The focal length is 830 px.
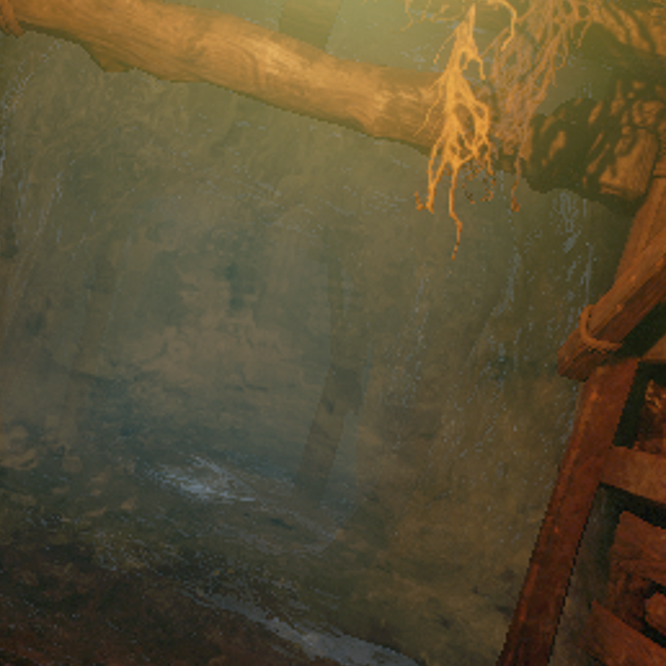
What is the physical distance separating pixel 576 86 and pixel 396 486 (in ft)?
16.2

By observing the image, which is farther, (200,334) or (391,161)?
(200,334)

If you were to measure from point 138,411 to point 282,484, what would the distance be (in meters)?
4.21

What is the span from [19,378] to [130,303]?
14.6 ft

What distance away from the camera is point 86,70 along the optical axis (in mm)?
8280

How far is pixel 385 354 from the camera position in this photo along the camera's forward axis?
39.7ft

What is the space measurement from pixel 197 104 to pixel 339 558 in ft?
17.1

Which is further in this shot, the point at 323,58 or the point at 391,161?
the point at 391,161

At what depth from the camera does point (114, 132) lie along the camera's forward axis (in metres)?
10.9

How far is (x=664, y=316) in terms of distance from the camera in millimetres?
4803

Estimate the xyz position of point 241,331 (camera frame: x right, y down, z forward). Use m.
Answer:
(-2.10, 0.03, 18.25)

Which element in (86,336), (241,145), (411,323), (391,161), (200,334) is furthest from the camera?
(200,334)

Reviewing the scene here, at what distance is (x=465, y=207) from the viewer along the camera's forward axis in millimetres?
9803

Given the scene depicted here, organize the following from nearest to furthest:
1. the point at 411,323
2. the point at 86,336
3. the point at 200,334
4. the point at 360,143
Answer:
the point at 360,143 → the point at 411,323 → the point at 86,336 → the point at 200,334

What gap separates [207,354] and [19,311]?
284 inches

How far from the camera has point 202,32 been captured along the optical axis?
453 cm

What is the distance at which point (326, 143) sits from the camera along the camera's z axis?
849cm

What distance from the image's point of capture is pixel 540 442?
22.3 ft

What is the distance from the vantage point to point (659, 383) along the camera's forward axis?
15.8ft

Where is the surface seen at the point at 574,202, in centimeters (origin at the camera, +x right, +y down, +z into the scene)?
(183, -97, 699)

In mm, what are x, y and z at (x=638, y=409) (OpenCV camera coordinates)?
(1685, 460, 4906)

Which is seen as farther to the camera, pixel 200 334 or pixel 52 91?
pixel 200 334

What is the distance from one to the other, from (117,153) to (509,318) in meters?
6.19
